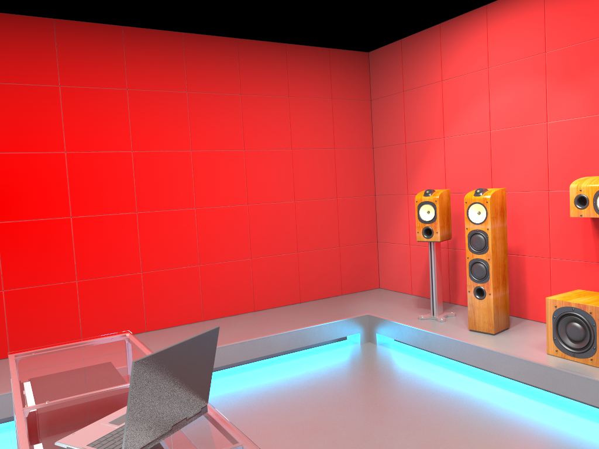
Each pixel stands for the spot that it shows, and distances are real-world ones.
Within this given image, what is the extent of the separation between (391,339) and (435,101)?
7.10 feet

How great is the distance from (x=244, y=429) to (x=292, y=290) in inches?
83.7

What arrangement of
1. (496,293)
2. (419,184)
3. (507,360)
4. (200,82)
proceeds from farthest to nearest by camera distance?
(419,184) → (200,82) → (496,293) → (507,360)

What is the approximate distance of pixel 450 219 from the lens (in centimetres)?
424

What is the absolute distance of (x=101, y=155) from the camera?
410cm

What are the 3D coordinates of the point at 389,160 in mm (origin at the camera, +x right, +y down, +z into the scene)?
(915, -653, 5288)

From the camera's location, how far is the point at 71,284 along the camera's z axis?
4019 mm

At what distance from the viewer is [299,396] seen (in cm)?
344

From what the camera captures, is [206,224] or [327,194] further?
[327,194]

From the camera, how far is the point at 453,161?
4.57m

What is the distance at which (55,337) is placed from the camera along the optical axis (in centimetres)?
397

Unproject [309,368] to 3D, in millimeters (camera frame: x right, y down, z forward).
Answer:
(78, 1099, 3954)

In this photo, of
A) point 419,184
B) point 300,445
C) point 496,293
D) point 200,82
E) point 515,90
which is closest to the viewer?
point 300,445

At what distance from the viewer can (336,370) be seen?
387 centimetres

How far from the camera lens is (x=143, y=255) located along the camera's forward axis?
4.30 metres

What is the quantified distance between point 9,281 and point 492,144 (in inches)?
152

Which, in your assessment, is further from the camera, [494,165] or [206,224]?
[206,224]

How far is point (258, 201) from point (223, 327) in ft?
3.94

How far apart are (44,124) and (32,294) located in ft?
4.19

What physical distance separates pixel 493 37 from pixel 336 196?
2.03 m

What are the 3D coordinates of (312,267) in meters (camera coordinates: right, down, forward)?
(0.13, 0.43, 5.15)

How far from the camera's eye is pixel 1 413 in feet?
10.2

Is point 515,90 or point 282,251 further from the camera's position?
point 282,251
